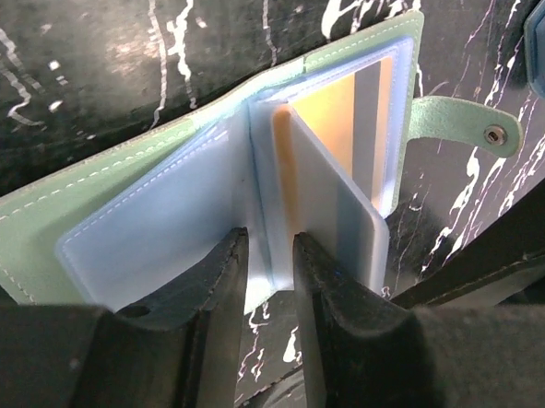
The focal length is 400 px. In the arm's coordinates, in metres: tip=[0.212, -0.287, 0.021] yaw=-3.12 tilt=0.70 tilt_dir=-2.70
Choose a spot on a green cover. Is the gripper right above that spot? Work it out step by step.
Green cover: at (11, 230)
Where the gripper would land: (247, 220)
Error right in the image: about -0.073 m
Error up in the image: about 0.036 m (measured in the arm's xy plane; from this camera angle, the point appears below the landing spot)
Image right, in the arm's axes = (cos(yaw), sin(yaw)) = (cos(-3.12), sin(-3.12)) = (-1.000, -0.022)
Image up, in the arm's axes = (-sin(yaw), cos(yaw)) = (0.022, -1.000)
Move = error right * image right + error up * image up = -0.073 * (-1.000, -0.022) + 0.036 * (0.022, -1.000) = (0.074, -0.034) m
New position = tip + move = (0.212, -0.287) + (0.074, -0.034) = (0.286, -0.321) m
Length of the move = sqrt(0.074^2 + (-0.034)^2) = 0.081 m
Lined up (within 0.02 m)? 0.081 >= 0.02, so no
